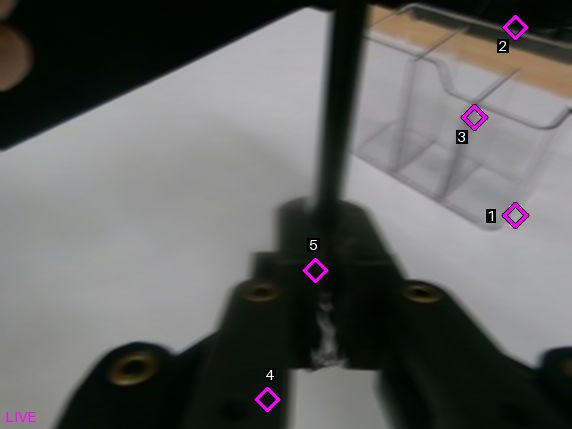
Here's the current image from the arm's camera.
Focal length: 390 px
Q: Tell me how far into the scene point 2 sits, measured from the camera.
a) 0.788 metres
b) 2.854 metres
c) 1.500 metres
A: c) 1.500 metres
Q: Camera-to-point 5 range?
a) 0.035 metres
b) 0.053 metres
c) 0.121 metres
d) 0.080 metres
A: d) 0.080 metres
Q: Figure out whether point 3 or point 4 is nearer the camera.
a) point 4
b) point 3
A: a) point 4
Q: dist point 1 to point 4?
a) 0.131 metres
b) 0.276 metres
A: b) 0.276 metres
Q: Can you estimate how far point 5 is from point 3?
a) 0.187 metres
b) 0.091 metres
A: a) 0.187 metres
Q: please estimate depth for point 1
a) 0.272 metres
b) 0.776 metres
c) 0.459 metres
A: a) 0.272 metres
